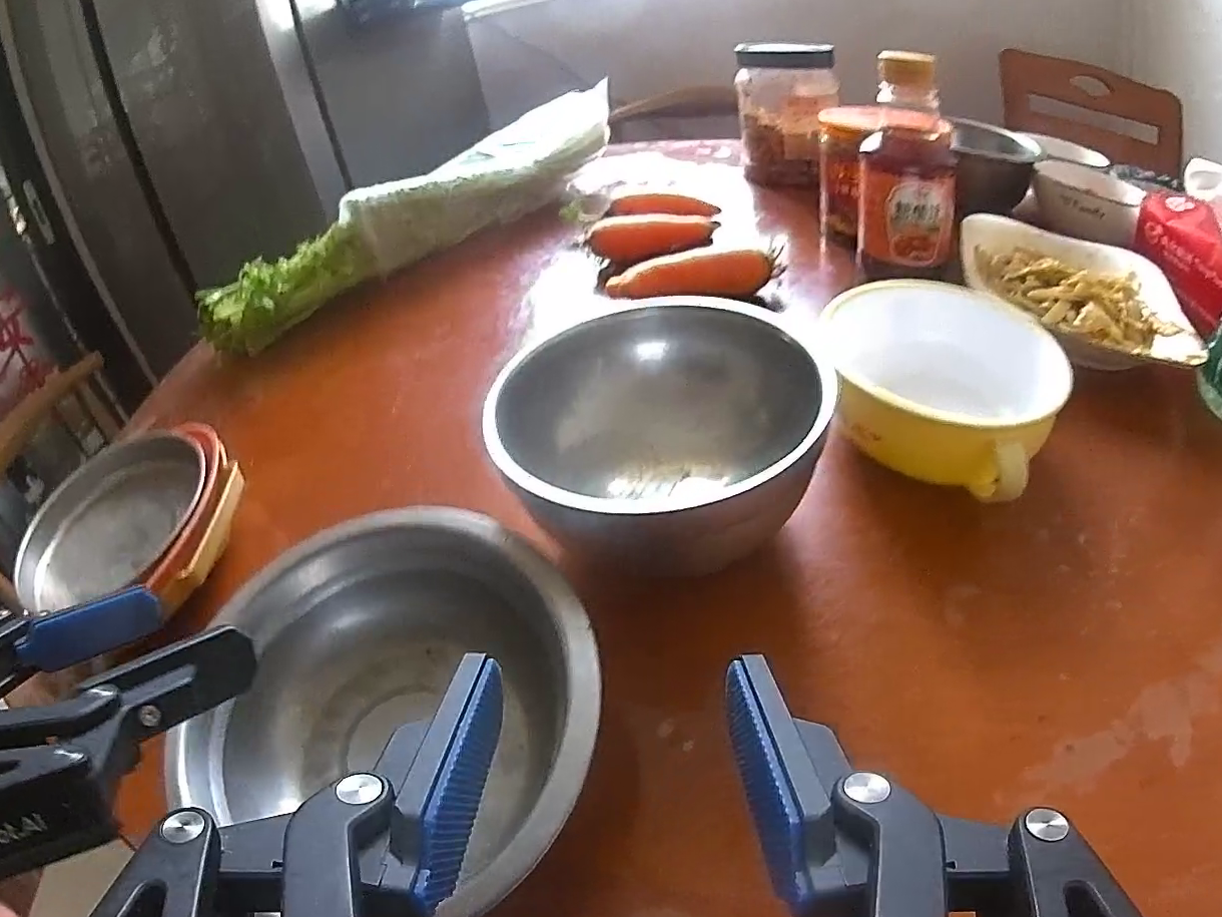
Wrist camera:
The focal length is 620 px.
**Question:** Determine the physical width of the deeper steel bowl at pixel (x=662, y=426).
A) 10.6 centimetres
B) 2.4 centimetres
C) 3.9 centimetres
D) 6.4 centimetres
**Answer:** A

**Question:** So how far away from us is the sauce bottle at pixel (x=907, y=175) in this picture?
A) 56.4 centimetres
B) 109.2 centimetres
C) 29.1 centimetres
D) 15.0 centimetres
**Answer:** C

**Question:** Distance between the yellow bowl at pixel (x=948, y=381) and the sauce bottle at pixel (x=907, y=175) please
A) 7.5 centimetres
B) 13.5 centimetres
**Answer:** B

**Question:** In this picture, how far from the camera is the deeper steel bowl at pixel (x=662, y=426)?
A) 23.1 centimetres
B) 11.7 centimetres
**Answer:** A

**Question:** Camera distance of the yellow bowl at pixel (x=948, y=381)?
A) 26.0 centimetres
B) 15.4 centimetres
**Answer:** A

